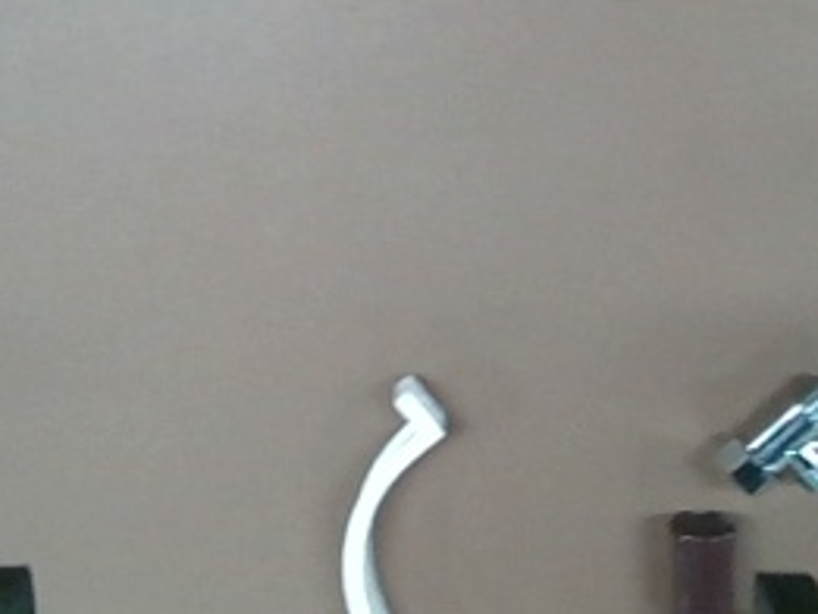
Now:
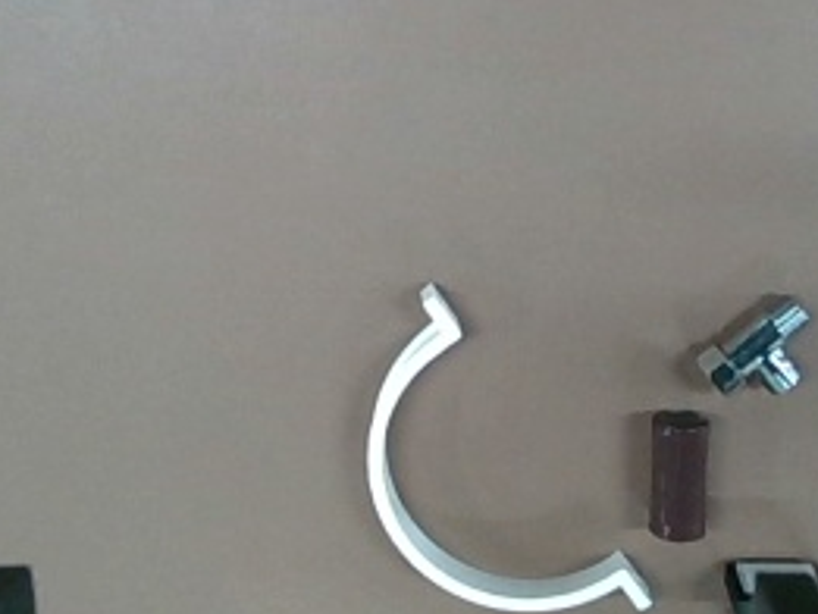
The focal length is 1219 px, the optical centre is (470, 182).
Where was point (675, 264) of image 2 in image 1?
[687, 345]
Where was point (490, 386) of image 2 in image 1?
[484, 490]
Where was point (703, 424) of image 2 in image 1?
[729, 529]
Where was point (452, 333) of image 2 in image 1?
[434, 431]
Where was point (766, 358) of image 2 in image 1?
[798, 451]
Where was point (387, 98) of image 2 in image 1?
[348, 169]
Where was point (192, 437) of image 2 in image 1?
[155, 551]
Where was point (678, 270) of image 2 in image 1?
[692, 352]
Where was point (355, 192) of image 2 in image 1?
[319, 275]
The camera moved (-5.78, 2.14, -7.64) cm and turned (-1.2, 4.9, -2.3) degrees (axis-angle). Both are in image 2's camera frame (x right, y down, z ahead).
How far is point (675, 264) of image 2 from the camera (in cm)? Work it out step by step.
Match in image 1: (687, 345)
Lens distortion: small
Without the rotation = (687, 345) rotated by (1.2, -4.9, 2.3) degrees = (574, 324)
Parallax in x = 574 - 675 = -101 px
Pixels from centre = 574 - 470 = 104 px
Depth = (focal length * move right - pixels from centre * move ahead) / parallax = (1219 * (-5.78) - 104 * (-7.64)) / (-101) = (-7045.82 - (-794.56)) / (-101) = -6251.26 / (-101) = 61.9 cm
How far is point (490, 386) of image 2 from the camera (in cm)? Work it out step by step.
Match in image 1: (484, 490)
Lens distortion: small
Without the rotation = (484, 490) rotated by (1.2, -4.9, 2.3) degrees = (368, 462)
Parallax in x = 368 - 490 = -122 px
Pixels from centre = 368 - 470 = -102 px
Depth = (focal length * move right - pixels from centre * move ahead) / parallax = (1219 * (-5.78) - (-102) * (-7.64)) / (-122) = (-7045.82 - 779.28) / (-122) = -7825.1 / (-122) = 64.1 cm
